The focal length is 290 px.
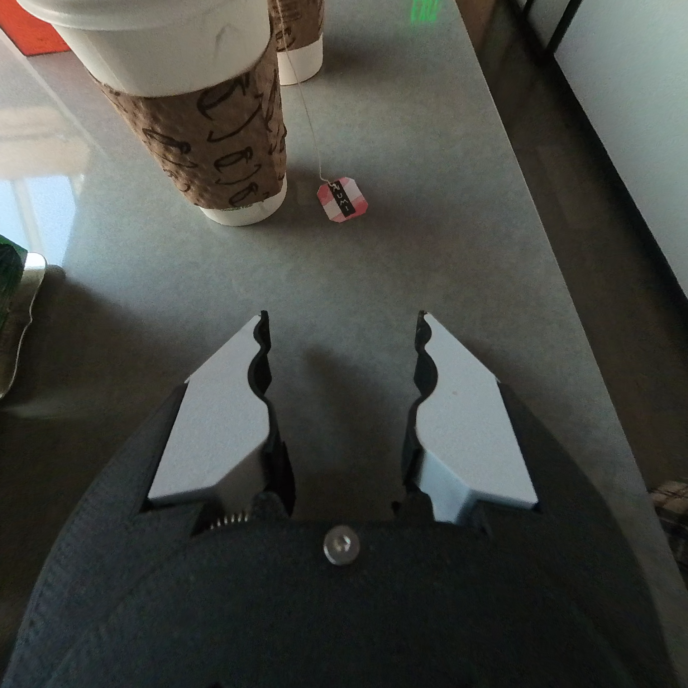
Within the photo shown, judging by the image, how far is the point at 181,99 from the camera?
0.374 ft

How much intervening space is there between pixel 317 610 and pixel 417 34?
0.383m

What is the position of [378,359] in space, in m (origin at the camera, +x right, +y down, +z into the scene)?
(0.019, 0.009, 0.160)

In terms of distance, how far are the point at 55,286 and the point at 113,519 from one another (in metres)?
0.193

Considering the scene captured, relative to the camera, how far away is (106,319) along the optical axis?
0.170 metres

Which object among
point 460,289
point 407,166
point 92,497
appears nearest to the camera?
point 92,497

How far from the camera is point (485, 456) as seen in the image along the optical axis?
2.67 inches

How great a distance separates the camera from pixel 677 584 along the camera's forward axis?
12.4cm

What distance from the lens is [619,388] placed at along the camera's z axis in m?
1.207

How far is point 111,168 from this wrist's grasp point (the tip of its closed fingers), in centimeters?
21.0

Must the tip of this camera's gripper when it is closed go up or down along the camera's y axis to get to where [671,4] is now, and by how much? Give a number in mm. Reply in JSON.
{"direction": "up", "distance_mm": 1399}

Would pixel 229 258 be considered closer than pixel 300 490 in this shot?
No

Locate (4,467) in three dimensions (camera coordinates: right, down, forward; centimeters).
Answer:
(-16.9, 6.1, 14.4)

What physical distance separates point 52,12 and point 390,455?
0.200m

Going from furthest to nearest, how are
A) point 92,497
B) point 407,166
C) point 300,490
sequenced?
point 407,166 → point 300,490 → point 92,497

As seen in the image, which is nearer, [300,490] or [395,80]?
[300,490]

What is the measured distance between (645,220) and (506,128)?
888 millimetres

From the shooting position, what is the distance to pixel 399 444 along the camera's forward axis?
146 mm

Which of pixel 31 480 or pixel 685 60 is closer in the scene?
pixel 31 480

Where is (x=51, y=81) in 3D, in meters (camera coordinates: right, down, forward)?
(-0.245, -0.220, 0.242)

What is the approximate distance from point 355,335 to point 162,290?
12.2cm

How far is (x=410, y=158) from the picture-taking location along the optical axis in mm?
207

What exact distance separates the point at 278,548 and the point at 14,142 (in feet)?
1.146

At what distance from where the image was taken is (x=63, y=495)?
140 millimetres

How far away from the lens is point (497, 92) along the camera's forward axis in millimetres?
1798

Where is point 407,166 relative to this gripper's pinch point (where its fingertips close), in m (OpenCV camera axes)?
(0.045, -0.110, 0.053)

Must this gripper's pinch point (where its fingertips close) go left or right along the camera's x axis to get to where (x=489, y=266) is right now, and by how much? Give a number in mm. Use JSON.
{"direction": "right", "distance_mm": 89}
